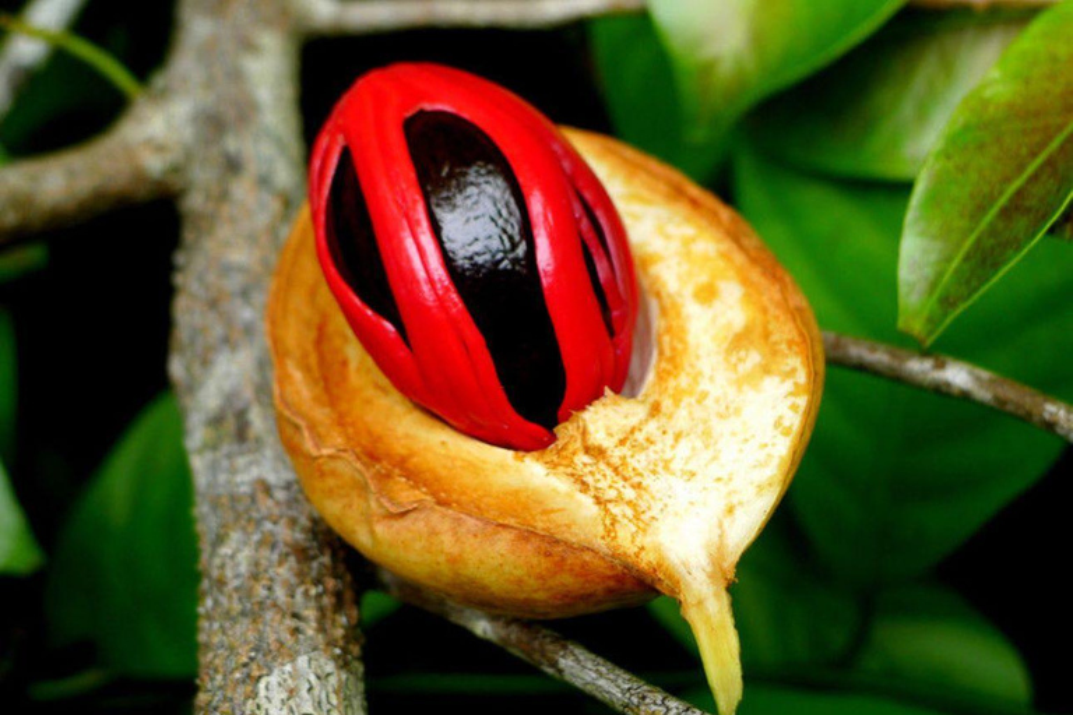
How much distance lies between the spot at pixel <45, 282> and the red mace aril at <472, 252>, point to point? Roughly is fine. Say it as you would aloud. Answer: ten centimetres
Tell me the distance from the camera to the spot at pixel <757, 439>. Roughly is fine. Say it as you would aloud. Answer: fifteen centimetres
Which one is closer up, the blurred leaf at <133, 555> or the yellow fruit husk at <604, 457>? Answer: the yellow fruit husk
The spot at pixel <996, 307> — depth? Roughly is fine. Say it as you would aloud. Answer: eighteen centimetres
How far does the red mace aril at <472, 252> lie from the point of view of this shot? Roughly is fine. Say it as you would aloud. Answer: fifteen centimetres
